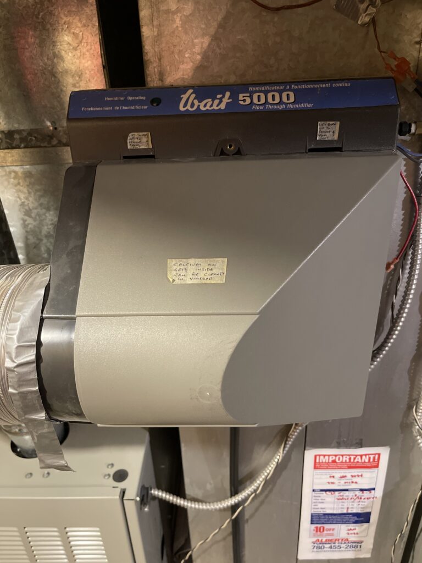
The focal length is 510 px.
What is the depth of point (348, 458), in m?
0.722
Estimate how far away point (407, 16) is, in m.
0.634
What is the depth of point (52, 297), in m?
0.484
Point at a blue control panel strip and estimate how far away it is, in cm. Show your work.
Position in the image: (233, 98)
Opposite edges: (68, 108), (395, 92)
Size in pixels = √((395 - 68)² + (108 - 92)²) = 327 px
Actual size ≈ 33.0 cm
Distance = focal length × actual size / size in pixels = 510 × 33.0 / 327 = 51.5 cm
